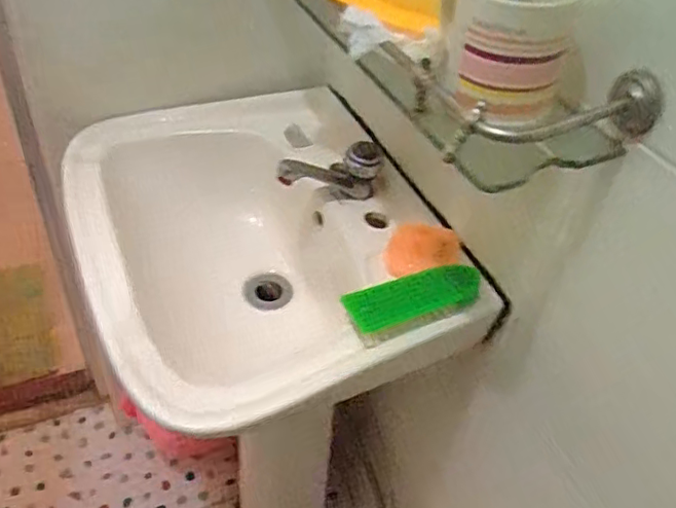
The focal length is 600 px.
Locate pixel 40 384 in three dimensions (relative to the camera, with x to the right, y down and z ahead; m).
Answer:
(-0.642, 0.281, 1.298)

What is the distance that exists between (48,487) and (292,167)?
0.932 meters

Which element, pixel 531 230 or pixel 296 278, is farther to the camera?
pixel 296 278

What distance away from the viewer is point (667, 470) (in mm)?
1063

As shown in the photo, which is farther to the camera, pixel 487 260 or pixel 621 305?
pixel 621 305

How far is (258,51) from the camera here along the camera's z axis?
1.004 meters

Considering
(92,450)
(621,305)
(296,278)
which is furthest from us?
(92,450)

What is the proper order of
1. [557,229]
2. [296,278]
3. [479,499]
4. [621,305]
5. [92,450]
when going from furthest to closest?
[92,450] > [479,499] > [621,305] > [296,278] > [557,229]

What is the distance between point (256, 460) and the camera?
3.688ft

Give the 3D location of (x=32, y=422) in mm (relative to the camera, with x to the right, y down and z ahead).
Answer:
(-657, 361, 1293)

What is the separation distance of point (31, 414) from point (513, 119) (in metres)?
1.245

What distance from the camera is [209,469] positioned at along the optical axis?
1.238 m

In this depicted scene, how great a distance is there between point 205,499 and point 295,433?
250 mm

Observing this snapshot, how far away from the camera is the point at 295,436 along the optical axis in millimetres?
1121

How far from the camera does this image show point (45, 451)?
1254 mm

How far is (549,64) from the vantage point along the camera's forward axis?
15.91 inches

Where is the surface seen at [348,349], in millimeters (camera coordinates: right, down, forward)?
(10, 88, 555)

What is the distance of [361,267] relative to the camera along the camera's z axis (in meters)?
0.757

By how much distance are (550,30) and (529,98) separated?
5.0 cm

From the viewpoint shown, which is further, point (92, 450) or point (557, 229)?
point (92, 450)

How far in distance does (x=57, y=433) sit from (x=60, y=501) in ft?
0.551

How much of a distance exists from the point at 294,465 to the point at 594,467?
0.553m

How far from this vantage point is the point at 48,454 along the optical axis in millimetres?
1251
